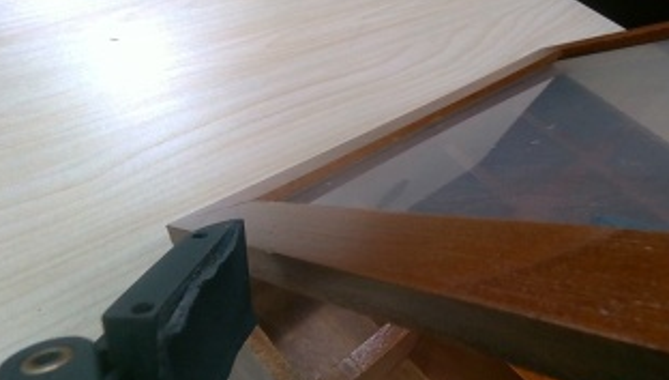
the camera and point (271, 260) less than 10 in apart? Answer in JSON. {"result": true}
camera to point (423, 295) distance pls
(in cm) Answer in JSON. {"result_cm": 7.6}
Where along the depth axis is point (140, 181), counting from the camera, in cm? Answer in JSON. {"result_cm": 24.5}
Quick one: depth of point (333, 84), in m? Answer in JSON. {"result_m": 0.330}
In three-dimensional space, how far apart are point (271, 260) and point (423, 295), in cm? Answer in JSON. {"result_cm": 5.5}
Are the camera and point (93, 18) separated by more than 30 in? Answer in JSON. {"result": false}
